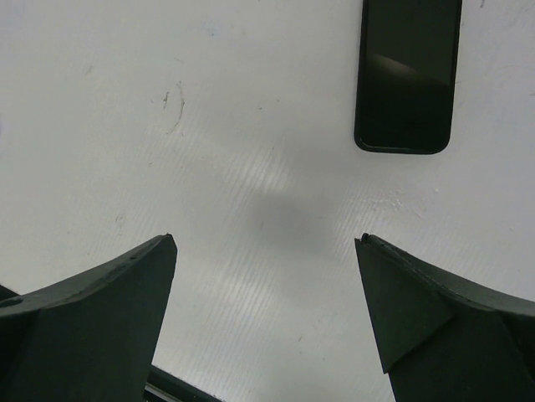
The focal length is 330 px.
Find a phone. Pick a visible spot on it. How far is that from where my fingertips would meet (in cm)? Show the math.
Where the fingertips would meet: pixel (265, 242), depth ≈ 14.9 cm
Phone: pixel (410, 37), depth ≈ 25.9 cm
Ahead = object depth - fingertip depth = 25.9 - 14.9 = 11.0 cm
Right of the fingertips ≈ 11.5 cm
Down from the fingertips ≈ -15.1 cm
Total distance = √(ahead² + right² + down²) = √(11.0² + 11.5² + (-15.1)²) = 21.9 cm
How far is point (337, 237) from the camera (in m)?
0.282
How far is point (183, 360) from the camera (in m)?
0.302
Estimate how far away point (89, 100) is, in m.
0.297
